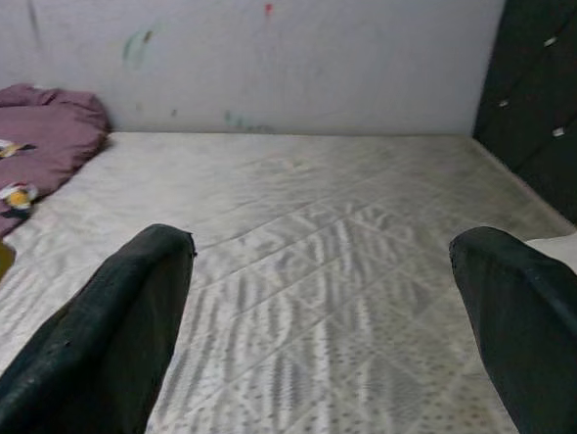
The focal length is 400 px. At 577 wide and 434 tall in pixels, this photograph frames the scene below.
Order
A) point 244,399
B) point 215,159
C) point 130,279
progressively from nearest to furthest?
point 130,279 < point 244,399 < point 215,159

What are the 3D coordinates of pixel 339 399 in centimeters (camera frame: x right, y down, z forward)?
(6.8, 24.3, 53.5)

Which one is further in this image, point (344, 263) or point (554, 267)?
point (344, 263)

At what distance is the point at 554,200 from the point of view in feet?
3.109

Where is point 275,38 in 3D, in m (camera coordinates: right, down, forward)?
(-0.042, -0.557, 1.254)

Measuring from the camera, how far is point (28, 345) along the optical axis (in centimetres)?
5.9

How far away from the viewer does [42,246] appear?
83.1 cm

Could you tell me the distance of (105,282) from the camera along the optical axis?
2.72 inches

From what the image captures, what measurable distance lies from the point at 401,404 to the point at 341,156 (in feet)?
2.686

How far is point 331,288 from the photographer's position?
719mm

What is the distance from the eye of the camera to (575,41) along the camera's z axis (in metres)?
0.890

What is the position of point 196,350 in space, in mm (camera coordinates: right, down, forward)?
(-139, 200, 602)

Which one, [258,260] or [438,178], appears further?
[438,178]

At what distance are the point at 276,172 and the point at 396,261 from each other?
466 millimetres

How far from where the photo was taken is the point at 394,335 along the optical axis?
2.066ft

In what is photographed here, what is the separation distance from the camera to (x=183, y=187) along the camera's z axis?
1.045m

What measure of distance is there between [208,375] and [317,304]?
215mm

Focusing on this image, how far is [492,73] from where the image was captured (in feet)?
4.028

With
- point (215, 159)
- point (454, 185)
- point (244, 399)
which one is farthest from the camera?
point (215, 159)

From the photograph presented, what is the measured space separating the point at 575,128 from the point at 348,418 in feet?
2.661

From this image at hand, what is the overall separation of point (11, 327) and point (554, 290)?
2.525ft

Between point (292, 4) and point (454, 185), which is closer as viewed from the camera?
point (454, 185)

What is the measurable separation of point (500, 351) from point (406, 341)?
579 mm
